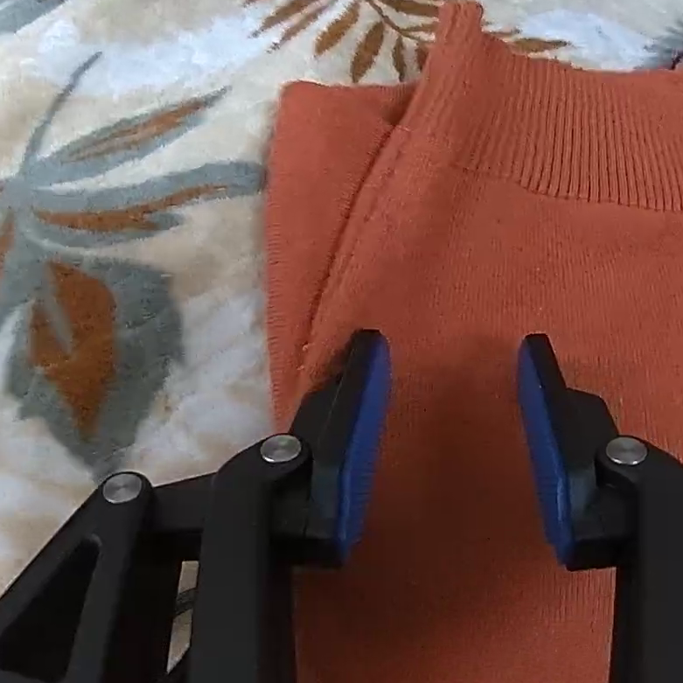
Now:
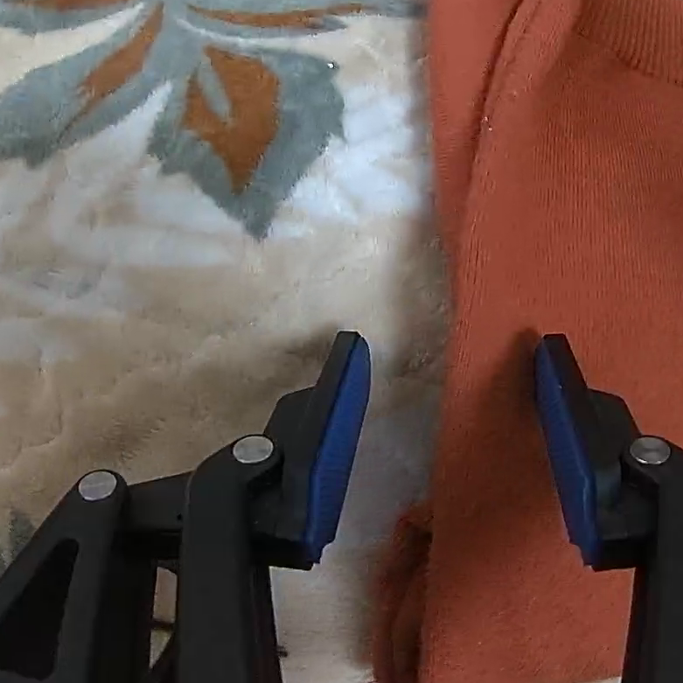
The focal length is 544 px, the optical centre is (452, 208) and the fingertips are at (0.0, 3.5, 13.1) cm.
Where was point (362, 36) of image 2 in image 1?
[202, 229]
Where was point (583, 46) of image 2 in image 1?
[470, 186]
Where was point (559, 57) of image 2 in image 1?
[426, 216]
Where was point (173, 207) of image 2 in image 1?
[32, 455]
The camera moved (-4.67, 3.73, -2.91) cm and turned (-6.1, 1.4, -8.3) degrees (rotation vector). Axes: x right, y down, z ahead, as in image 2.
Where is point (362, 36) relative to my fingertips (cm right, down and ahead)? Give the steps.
In image 1: (202, 229)
Lens distortion: too large to triangulate
Depth by eye ≈ 17.8 cm
Right of the camera ≈ -3.1 cm
Down from the camera ≈ -5.9 cm
Offset = (right, down, depth) - fingertips = (-3.1, -5.9, 17.8) - (0.0, 3.5, 13.1) = (-3.1, -9.4, 4.7) cm
If I closed now, would that point be between the fingertips? no
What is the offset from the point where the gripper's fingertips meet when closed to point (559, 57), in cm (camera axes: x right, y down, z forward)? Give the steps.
In image 1: (426, 216)
Lens distortion: small
Corrected for the turn = (426, 216) rotated by (6.1, -1.4, 8.3) degrees = (416, 153)
Disparity in x = 416 - 559 = -143 px
Pixels from centre = 416 - 452 = -36 px
Depth = (focal length * move right - pixels from centre * move ahead) / disparity = (544 * (-4.67) - (-36) * (-2.91)) / (-143) = (-2540.48 - 104.76) / (-143) = -2645.24 / (-143) = 18.5 cm
Right of the camera ≈ 3.8 cm
Down from the camera ≈ -5.4 cm
Offset = (right, down, depth) - fingertips = (3.8, -5.4, 18.5) - (0.0, 3.5, 13.1) = (3.8, -8.9, 5.4) cm
If I closed now, would that point be between the fingertips? no
